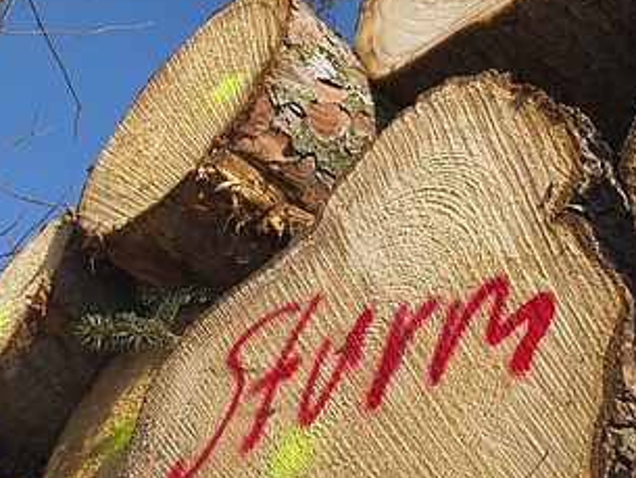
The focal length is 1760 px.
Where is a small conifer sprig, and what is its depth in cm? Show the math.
Location: (140, 322)
Edge pixels: (82, 341), (209, 295)
Size in pixels = √((209 − 82)² + (341 − 295)²) = 135 px
Physical size ≈ 17.3 cm
Depth = focal length × physical size ÷ size in pixels = 1760 × 17.3 ÷ 135 = 225.5 cm
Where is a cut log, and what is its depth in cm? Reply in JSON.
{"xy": [397, 414], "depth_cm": 177.8}
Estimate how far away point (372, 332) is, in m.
1.844
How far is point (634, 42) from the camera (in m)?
2.068
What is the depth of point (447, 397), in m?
1.747
